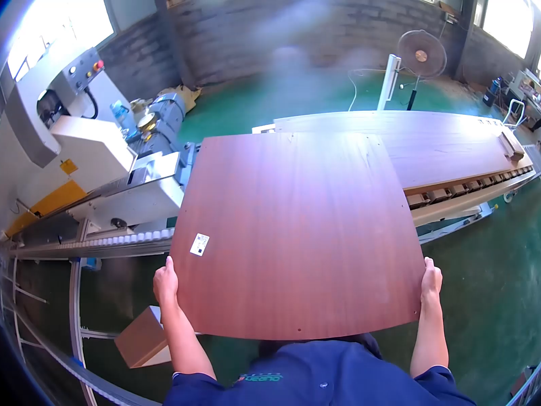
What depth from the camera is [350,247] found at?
0.509 metres

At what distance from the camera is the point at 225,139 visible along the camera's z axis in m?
0.788

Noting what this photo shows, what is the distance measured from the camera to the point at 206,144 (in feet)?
2.579

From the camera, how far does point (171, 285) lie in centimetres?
45.1

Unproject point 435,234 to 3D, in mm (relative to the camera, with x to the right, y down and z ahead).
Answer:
(1379, 280, 1322)

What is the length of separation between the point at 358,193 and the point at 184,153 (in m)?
1.097

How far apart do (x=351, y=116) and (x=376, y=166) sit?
1.147ft

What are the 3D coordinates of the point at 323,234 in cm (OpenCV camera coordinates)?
(14.2, 8.4, 53.9)

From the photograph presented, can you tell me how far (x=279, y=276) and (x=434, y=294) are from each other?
1.309 feet

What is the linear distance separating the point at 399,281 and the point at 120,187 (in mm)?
1136

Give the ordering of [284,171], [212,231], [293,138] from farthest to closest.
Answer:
[293,138]
[284,171]
[212,231]

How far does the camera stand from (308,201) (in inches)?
23.68

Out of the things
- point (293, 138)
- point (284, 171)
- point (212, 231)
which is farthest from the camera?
point (293, 138)

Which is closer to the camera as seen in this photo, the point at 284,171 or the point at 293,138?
the point at 284,171

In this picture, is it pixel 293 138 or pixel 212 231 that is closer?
pixel 212 231

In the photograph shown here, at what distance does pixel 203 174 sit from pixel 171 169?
55.5cm

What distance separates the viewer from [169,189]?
0.897 metres

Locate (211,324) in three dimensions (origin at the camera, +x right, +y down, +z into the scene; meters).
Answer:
(-0.150, 0.297, 0.433)

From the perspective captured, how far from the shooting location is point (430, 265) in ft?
1.280

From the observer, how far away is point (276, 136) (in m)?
0.770

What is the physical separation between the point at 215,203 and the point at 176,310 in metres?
0.339

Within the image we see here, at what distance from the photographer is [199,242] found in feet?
1.825
